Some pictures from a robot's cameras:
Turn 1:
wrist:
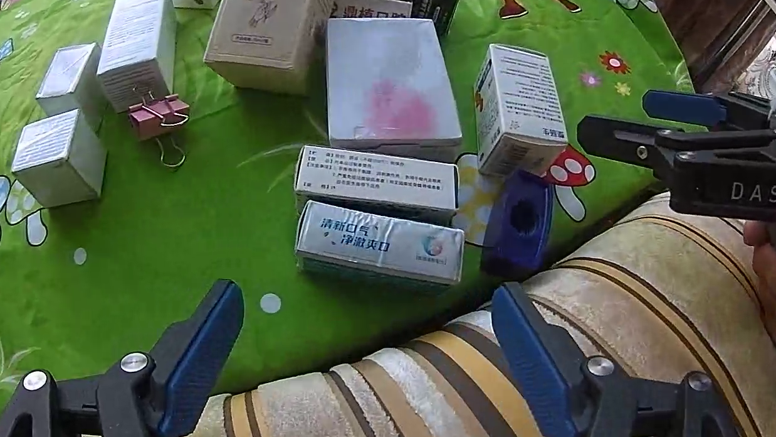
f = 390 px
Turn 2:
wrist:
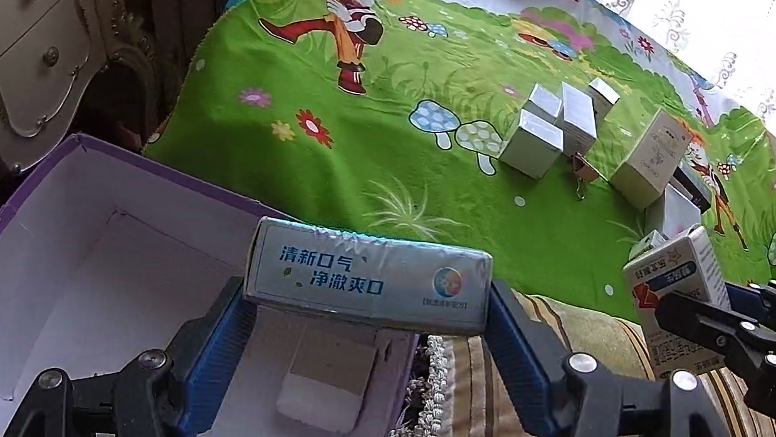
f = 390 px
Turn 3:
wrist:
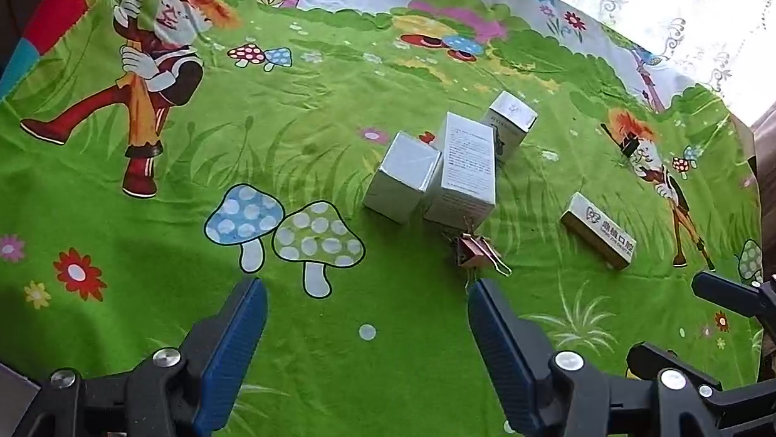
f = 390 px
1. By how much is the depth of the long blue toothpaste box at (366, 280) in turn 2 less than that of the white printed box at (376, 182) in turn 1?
66 mm.
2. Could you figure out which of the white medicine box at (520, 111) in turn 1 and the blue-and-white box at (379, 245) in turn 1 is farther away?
The white medicine box.
